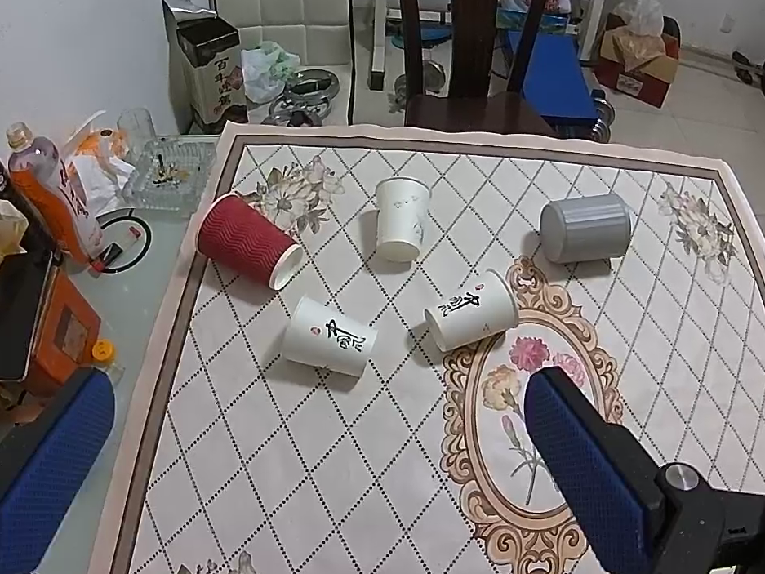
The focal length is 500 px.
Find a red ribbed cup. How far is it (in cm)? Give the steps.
Position in the image: (241, 238)
Edges: (231, 268), (268, 220)
Span in the image = √((268 - 231)² + (268 - 220)²) = 61 px
Physical span ≈ 7.0 cm
Depth = focal length × physical span / span in the image = 500 × 7.0 / 61 = 57.4 cm
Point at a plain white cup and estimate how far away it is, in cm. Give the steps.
Position in the image: (400, 198)
Edges: (393, 261), (405, 177)
Span in the image = √((405 - 393)² + (261 - 177)²) = 85 px
Physical span ≈ 10.4 cm
Depth = focal length × physical span / span in the image = 500 × 10.4 / 85 = 61.2 cm
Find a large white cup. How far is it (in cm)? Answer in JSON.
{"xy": [482, 312], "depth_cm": 50.0}
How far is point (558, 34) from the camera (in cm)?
182.0
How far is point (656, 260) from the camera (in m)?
0.582
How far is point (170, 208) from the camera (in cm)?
70.7
